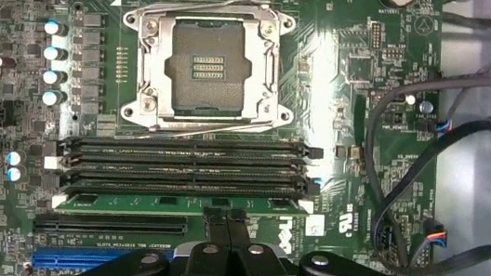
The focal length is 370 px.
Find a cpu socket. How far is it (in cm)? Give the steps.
Location: (206, 56)
Endpoints: (138, 65), (278, 65)
Size in the image = 278 - 138 = 140 px
Real size ≈ 8.3 cm
Depth = focal length * real size / size in the image = 370 * 8.3 / 140 = 21.9 cm
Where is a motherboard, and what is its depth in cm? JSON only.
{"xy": [180, 72], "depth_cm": 21.8}
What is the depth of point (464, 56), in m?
0.236
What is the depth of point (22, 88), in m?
0.220
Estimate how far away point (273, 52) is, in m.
0.218
